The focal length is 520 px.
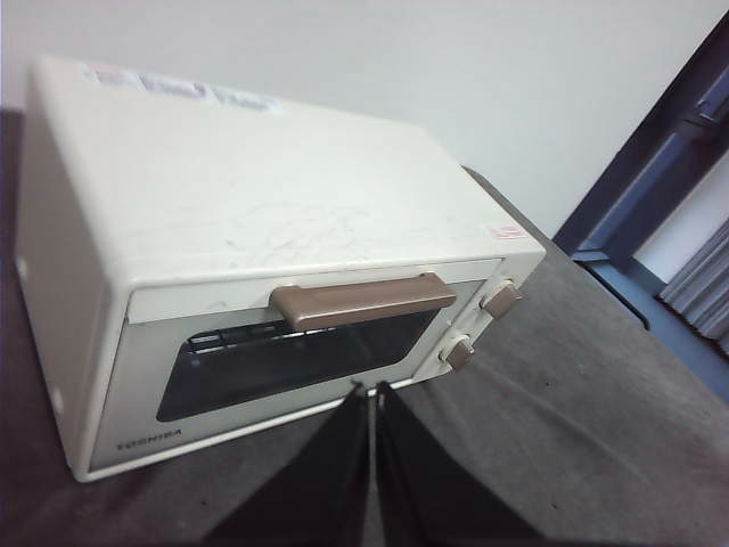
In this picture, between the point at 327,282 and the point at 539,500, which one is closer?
the point at 327,282

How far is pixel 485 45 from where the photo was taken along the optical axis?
0.946 metres

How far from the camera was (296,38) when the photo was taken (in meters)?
0.732

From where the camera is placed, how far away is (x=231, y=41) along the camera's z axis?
0.687 m

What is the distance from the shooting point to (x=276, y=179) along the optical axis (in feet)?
1.130

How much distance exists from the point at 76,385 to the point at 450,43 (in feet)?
2.689

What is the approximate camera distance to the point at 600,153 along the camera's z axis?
1521mm

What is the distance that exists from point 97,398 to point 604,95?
1360mm

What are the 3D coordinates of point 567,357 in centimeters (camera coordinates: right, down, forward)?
(28.3, 12.1, 75.6)

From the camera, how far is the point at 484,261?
1.342ft

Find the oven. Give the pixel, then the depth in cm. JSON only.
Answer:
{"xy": [263, 193], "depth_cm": 32.6}

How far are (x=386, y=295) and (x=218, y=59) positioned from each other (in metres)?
0.526

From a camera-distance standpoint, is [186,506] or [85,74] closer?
[85,74]

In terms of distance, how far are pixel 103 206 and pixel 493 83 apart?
934 mm

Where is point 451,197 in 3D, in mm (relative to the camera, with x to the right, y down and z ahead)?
(69, -67, 455)

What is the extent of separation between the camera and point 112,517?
0.343m

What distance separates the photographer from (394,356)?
47.2 cm
